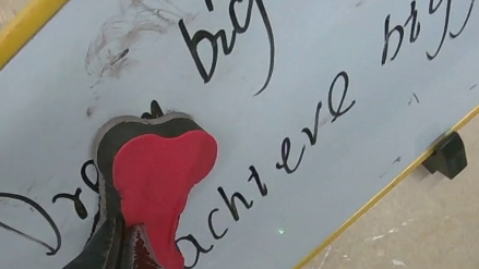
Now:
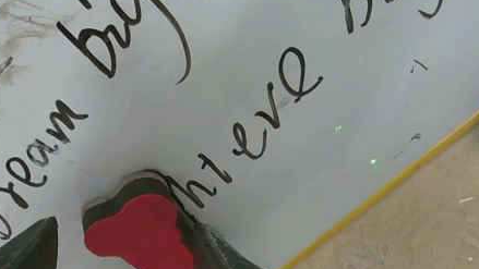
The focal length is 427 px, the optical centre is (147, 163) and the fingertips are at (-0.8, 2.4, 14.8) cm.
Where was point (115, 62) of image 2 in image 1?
[214, 67]
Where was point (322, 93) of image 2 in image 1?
[351, 115]
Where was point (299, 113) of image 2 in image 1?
[331, 132]
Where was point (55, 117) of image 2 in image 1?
[145, 118]
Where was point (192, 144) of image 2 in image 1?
[248, 155]
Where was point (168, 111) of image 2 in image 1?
[240, 121]
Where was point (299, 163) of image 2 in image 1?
[315, 179]
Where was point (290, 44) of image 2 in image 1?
[343, 68]
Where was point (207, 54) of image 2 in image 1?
[285, 70]
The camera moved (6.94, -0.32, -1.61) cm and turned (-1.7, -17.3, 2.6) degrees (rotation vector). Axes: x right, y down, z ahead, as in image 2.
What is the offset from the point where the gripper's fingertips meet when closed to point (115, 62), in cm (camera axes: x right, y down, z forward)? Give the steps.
Same point in image 1: (214, 67)
Lens distortion: small
With the camera's turn undone = (214, 67) rotated by (1.7, 17.3, -2.6) degrees = (353, 37)
Parallax in x = 353 - 115 = 238 px
Pixels from centre = 353 - 147 = 206 px
Depth = (focal length * move right - pixels from centre * move ahead) / parallax = (427 * 6.94 - 206 * (-1.61)) / 238 = (2963.38 - (-331.66)) / 238 = 3295.04 / 238 = 13.8 cm
Right of the camera = (x - centre x) * depth / focal length = (115 - 147) * 13.8 / 427 = -1.0 cm
Down from the camera = (y - centre y) * depth / focal length = (62 - 163) * 13.8 / 427 = -3.3 cm
From the fingertips = (right, down, depth) - fingertips = (-1.0, -3.3, 13.8) - (-0.8, 2.4, 14.8) = (-0.2, -5.7, -1.0) cm
Between the fingers? no
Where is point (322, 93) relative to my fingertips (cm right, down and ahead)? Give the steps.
Same point in image 1: (351, 115)
Lens distortion: small
With the camera's turn undone = (351, 115) rotated by (1.7, 17.3, -2.6) degrees = (541, 75)
Parallax in x = 541 - 322 = 219 px
Pixels from centre = 541 - 147 = 394 px
Depth = (focal length * move right - pixels from centre * move ahead) / parallax = (427 * 6.94 - 394 * (-1.61)) / 219 = (2963.38 - (-634.34)) / 219 = 3597.72 / 219 = 16.4 cm
Right of the camera = (x - centre x) * depth / focal length = (322 - 147) * 16.4 / 427 = 6.7 cm
Down from the camera = (y - centre y) * depth / focal length = (93 - 163) * 16.4 / 427 = -2.7 cm
From the fingertips = (right, down, depth) - fingertips = (6.7, -2.7, 16.4) - (-0.8, 2.4, 14.8) = (7.5, -5.1, 1.6) cm
Between the fingers? no
